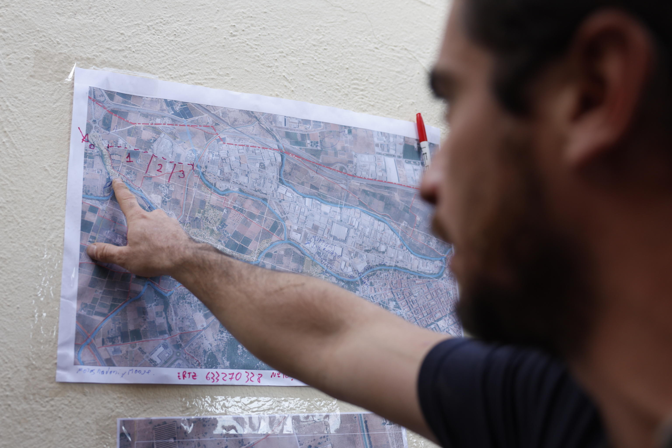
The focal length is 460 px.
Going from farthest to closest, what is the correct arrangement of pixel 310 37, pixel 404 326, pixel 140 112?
pixel 310 37 > pixel 140 112 > pixel 404 326

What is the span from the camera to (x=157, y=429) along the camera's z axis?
2.11ft

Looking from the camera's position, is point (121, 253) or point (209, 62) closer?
point (121, 253)

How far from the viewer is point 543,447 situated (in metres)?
0.47

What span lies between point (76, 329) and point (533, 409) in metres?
0.58

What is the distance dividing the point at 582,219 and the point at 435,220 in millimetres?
137

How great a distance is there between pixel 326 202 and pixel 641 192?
1.89 ft

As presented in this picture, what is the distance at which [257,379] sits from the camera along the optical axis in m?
0.72

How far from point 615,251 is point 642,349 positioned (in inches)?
2.7

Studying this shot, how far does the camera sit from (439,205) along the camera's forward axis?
42 centimetres

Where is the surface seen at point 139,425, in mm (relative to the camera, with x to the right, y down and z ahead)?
(-271, 277, 636)

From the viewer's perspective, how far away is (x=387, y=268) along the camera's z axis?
866 mm

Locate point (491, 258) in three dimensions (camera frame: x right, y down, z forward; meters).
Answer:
(0.12, 0.03, 0.36)

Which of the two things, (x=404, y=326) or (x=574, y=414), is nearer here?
(x=574, y=414)

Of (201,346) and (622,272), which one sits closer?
(622,272)

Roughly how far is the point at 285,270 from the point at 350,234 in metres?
0.14

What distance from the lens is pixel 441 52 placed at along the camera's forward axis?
40cm

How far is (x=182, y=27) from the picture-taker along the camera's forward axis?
0.78 m

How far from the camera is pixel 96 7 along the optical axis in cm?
73

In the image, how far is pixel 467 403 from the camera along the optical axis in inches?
20.5

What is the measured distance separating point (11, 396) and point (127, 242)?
9.3 inches

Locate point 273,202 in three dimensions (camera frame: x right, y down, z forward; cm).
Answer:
(-11, -4, 79)

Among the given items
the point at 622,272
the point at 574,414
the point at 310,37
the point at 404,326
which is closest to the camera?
the point at 622,272
